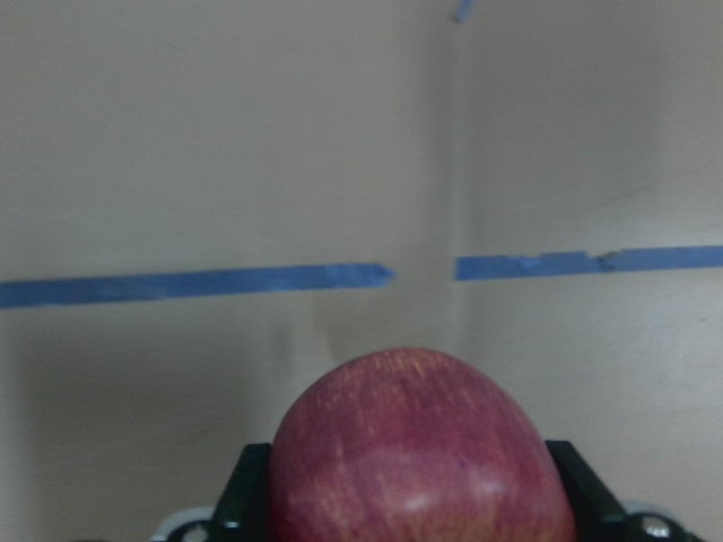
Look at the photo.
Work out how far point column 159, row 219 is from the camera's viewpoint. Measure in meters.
Roughly 0.19 meters

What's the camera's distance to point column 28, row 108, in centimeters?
Roughly 18 centimeters

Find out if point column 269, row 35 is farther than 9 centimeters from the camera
Yes

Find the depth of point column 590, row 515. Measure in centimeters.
Roughly 12 centimeters

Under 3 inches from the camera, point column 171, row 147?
No

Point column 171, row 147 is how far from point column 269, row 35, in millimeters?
Roughly 54 millimeters

